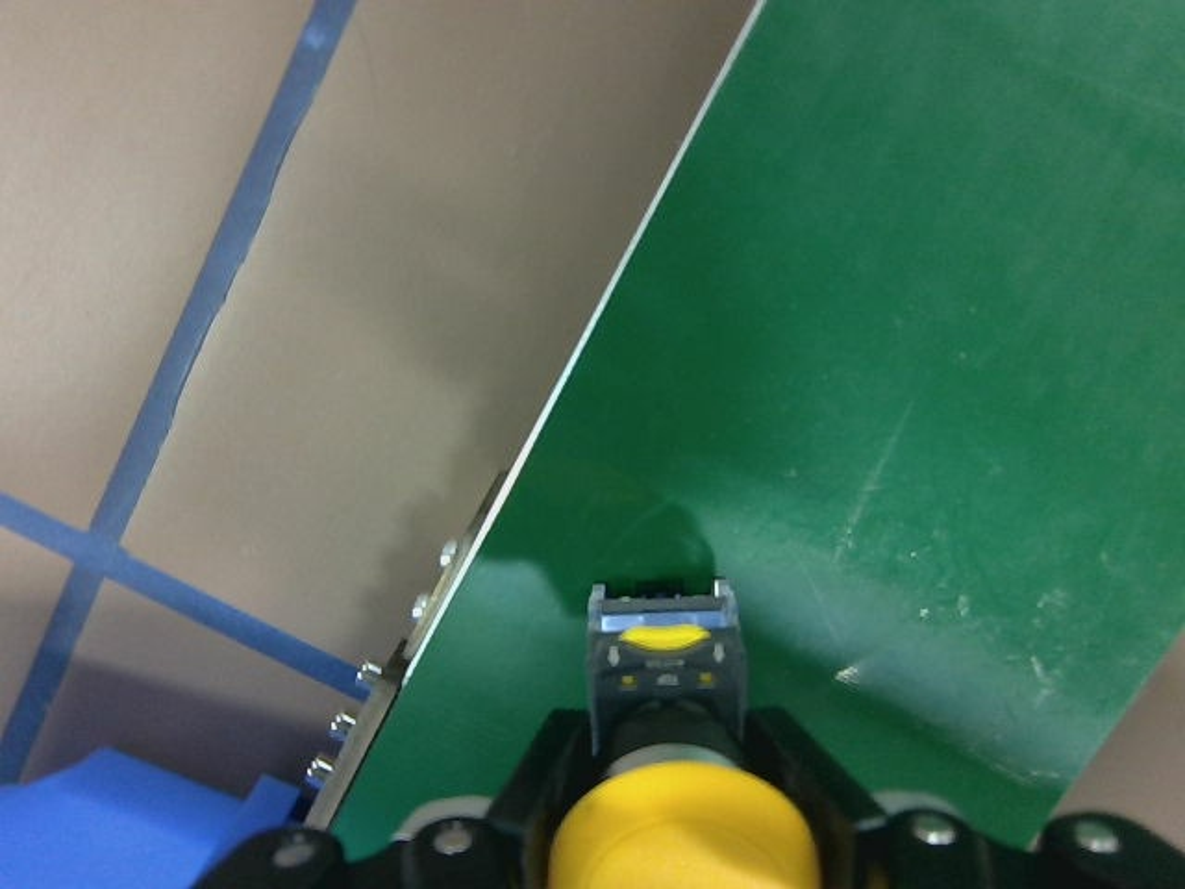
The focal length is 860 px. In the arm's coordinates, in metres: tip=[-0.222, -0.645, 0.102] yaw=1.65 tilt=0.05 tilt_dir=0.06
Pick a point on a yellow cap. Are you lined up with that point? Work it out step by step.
Yellow cap: at (689, 825)
Where the gripper would land: (640, 581)
Offset right in the picture ≈ 0.001 m
Offset up in the picture ≈ 0.014 m, ignoring height (the point only appears below the landing spot because of the viewpoint)
Picture right, in the arm's axes = (cos(yaw), sin(yaw)) = (cos(1.65), sin(1.65)) = (-0.079, 0.997)
Picture up, in the arm's axes = (-sin(yaw), cos(yaw)) = (-0.997, -0.079)
Move = offset right × picture right + offset up × picture up = 0.001 × (-0.079, 0.997) + 0.014 × (-0.997, -0.079) = (-0.014, 0.000) m
Target = tip + move = (-0.222, -0.645) + (-0.014, 0.000) = (-0.236, -0.645) m
Length of the move = √((-0.014)² + 0.000²) = 0.014 m
Lined up (within 0.02 m)? 0.014 < 0.02, so yes
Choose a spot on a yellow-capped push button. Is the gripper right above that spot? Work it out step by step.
Yellow-capped push button: at (676, 638)
Where the gripper would land: (640, 581)
Offset right in the picture ≈ 0.003 m
Offset up in the picture ≈ 0.024 m, ignoring height (the point only appears below the landing spot because of the viewpoint)
Picture right, in the arm's axes = (cos(yaw), sin(yaw)) = (cos(1.65), sin(1.65)) = (-0.079, 0.997)
Picture up, in the arm's axes = (-sin(yaw), cos(yaw)) = (-0.997, -0.079)
Move = offset right × picture right + offset up × picture up = 0.003 × (-0.079, 0.997) + 0.024 × (-0.997, -0.079) = (-0.024, 0.001) m
Target = tip + move = (-0.222, -0.645) + (-0.024, 0.001) = (-0.246, -0.644) m
Length of the move = √((-0.024)² + 0.001²) = 0.024 m
Lined up (within 0.02 m)? 0.024 ≥ 0.02, so no
